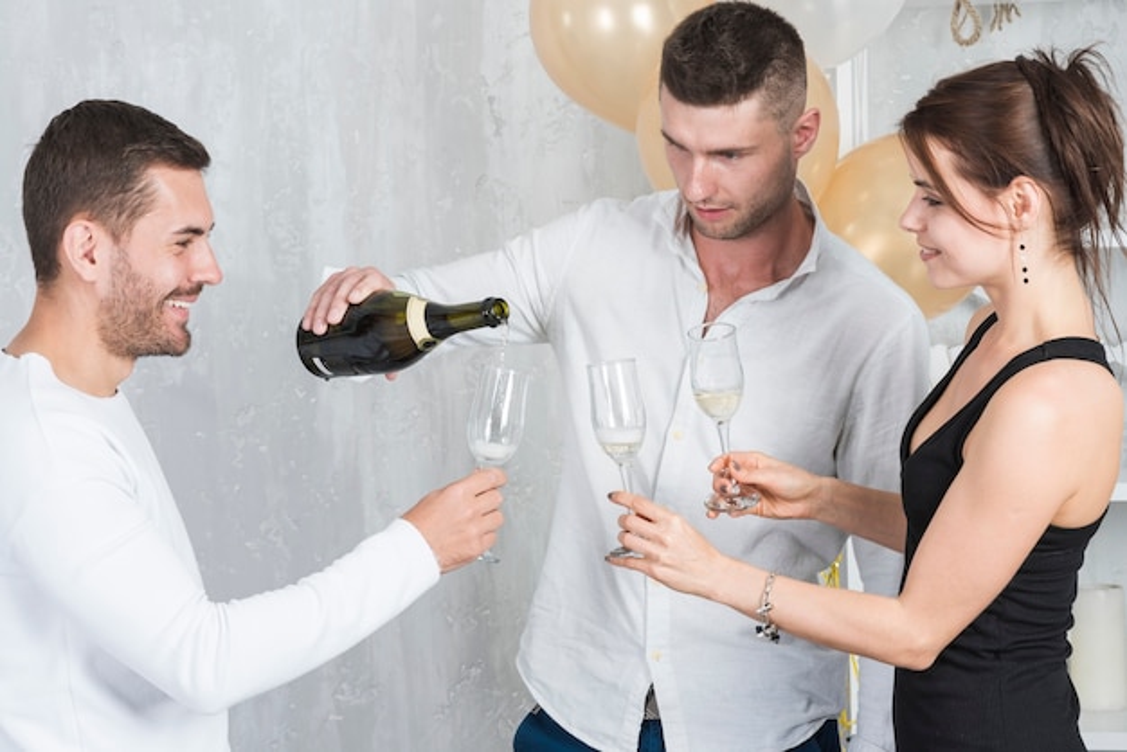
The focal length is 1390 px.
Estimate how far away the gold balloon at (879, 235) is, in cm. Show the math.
Opposite edges: (854, 149), (933, 318)
True size ~ 31.1 cm
Size in the image = sqrt((933 - 854)**2 + (318 - 149)**2) = 187 px
Distance = focal length * true size / size in the image = 1390 * 31.1 / 187 = 231.2 cm
